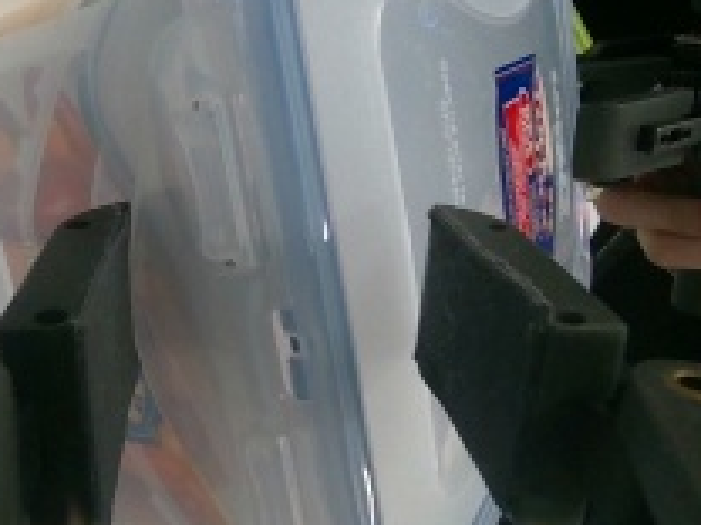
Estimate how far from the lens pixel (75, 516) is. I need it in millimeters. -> About 79 mm.
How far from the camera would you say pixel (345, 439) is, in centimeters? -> Approximately 10.2 cm.
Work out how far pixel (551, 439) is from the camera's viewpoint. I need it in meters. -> I'd say 0.086 m.
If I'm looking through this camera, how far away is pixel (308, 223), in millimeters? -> 94 mm, roughly.
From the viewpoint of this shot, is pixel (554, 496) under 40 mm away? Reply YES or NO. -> NO.
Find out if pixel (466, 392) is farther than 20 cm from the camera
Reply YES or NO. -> NO.
